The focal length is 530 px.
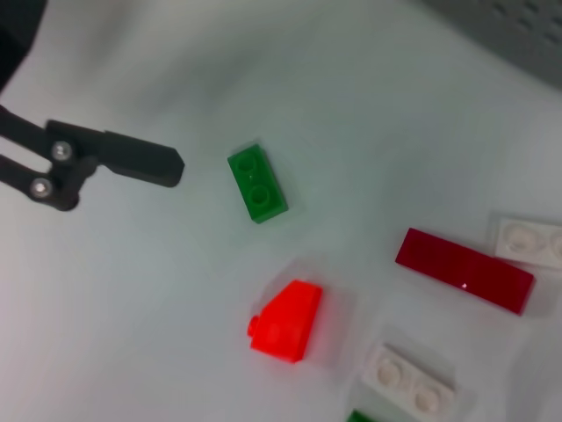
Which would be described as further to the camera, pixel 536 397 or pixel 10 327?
pixel 10 327

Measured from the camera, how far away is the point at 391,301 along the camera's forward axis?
0.711 ft

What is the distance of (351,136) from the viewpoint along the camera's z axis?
23.3 cm

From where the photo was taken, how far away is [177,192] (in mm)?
248

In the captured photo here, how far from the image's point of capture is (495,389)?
202 mm

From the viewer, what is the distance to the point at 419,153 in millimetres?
225

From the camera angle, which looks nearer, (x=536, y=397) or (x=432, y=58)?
(x=536, y=397)

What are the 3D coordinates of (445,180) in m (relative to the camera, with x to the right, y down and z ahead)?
(0.066, -0.013, 0.220)

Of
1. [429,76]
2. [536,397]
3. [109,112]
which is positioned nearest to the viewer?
[536,397]

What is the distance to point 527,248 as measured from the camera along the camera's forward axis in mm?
201

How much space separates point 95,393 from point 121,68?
0.510ft

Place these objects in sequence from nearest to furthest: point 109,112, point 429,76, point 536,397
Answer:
point 536,397 → point 429,76 → point 109,112

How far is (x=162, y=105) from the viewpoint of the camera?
259mm

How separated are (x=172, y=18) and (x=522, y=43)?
0.162 meters

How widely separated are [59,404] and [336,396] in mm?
127

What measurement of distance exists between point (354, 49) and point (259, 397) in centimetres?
15.7

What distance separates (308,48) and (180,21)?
6.8cm

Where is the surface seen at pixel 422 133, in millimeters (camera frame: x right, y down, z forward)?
(58, -34, 226)

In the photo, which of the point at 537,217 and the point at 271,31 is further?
the point at 271,31

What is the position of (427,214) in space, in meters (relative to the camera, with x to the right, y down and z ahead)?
(0.058, 0.000, 0.220)

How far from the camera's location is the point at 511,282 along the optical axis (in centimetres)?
19.8

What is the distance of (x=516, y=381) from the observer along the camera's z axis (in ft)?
0.659

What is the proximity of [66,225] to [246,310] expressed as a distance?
100 mm
